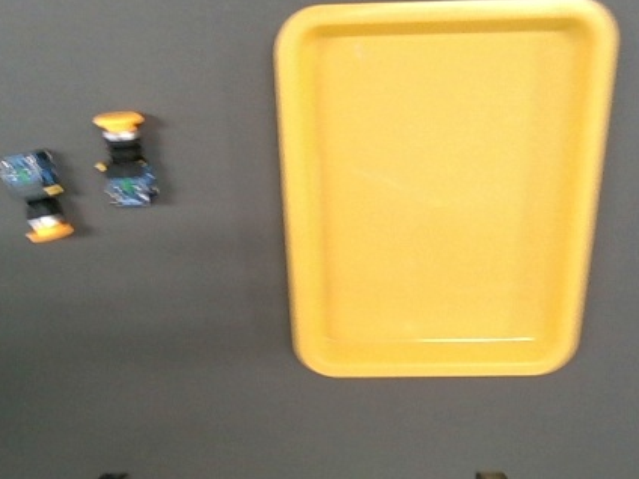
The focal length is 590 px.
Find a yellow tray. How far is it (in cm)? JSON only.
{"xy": [445, 15], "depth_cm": 44.6}
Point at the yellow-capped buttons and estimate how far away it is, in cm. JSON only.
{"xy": [35, 193], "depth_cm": 53.0}
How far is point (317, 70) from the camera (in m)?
0.489
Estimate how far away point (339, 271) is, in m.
0.561
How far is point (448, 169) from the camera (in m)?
0.518
